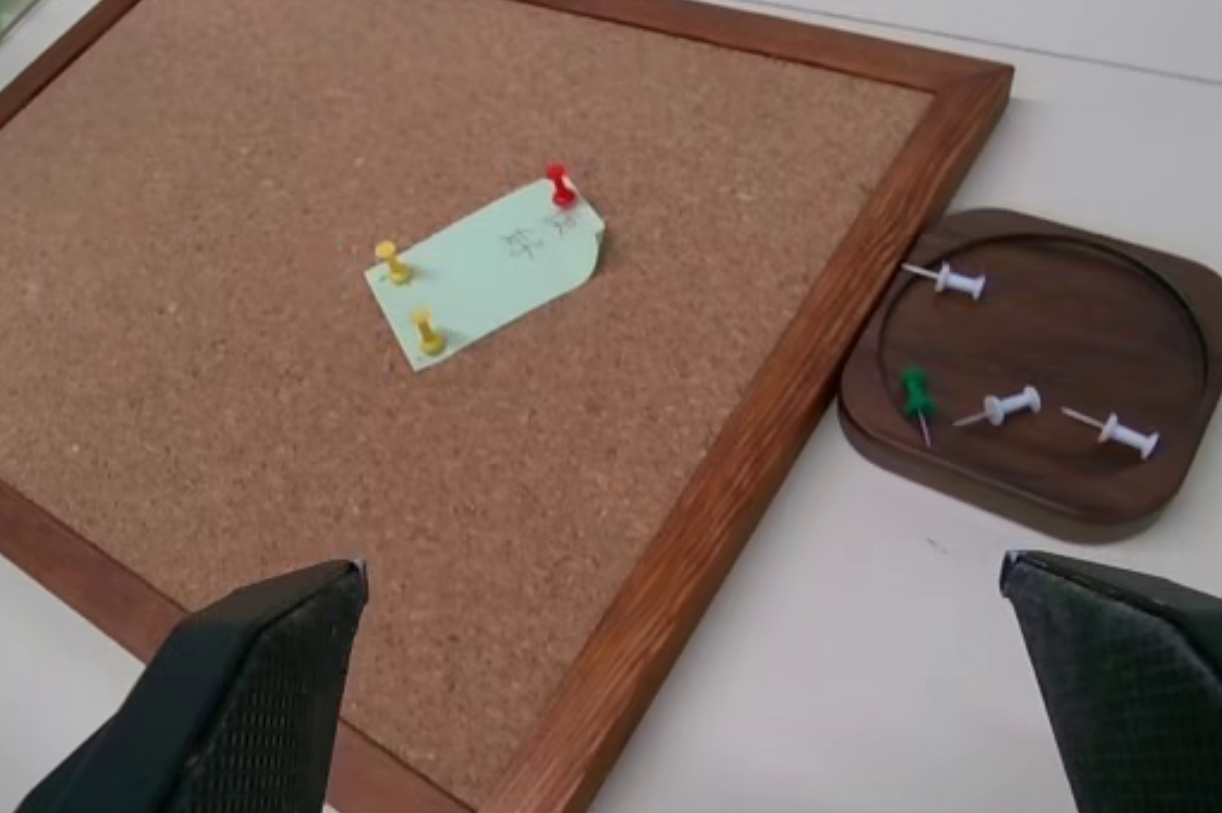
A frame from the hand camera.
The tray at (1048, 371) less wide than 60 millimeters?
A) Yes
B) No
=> B
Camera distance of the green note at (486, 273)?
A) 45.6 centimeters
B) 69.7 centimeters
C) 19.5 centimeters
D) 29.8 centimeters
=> D
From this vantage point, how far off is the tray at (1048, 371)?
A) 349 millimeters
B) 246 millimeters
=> B
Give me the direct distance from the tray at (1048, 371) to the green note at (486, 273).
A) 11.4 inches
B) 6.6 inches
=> B
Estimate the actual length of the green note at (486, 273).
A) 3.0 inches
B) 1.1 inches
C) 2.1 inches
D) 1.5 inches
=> A
